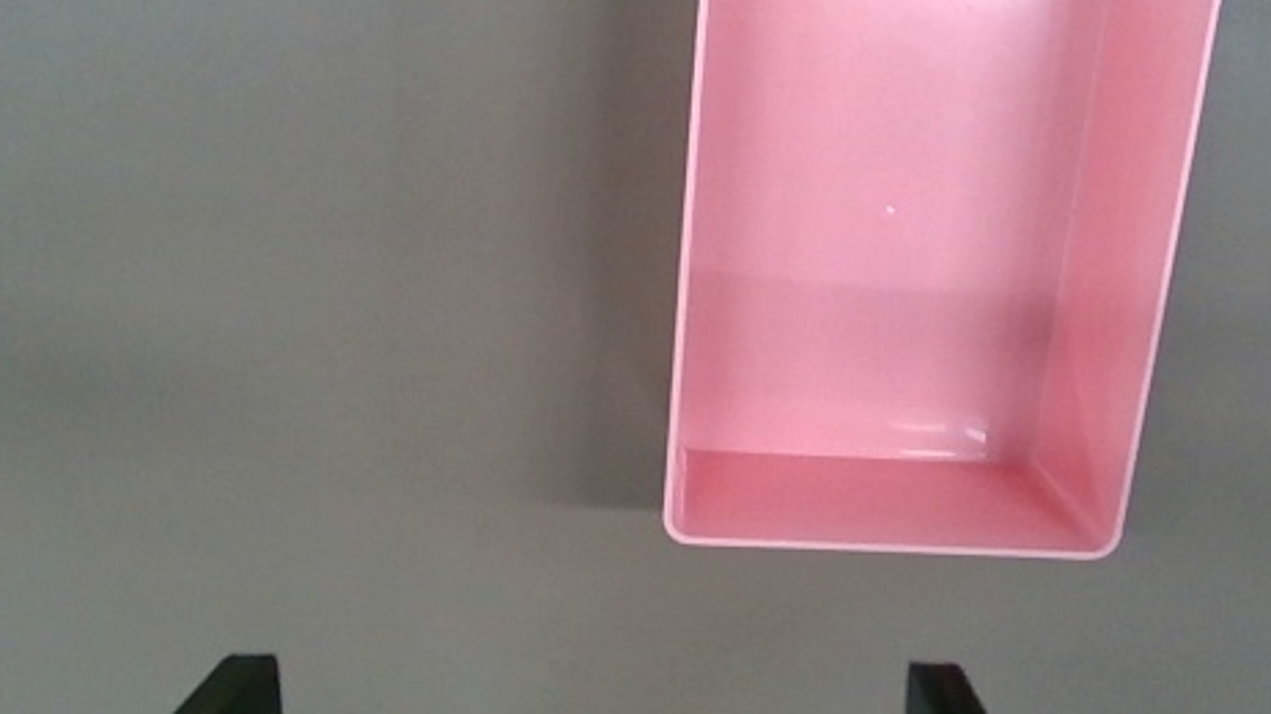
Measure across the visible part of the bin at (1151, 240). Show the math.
Real span: about 25.5 cm
Opposite edges: (684, 210), (1174, 250)
Apparent span = sqrt((1174 - 684)^2 + (250 - 210)^2) = 492 px
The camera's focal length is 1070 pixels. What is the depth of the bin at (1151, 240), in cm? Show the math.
Distance = focal length * real span / apparent span = 1070 * 25.5 / 492 = 55.5 cm
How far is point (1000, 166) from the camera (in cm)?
60.1
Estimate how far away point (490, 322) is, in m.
0.61
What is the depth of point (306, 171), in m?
0.59
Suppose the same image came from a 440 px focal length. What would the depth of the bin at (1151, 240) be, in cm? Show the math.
Distance = focal length * real span / apparent span = 440 * 25.5 / 492 = 22.8 cm
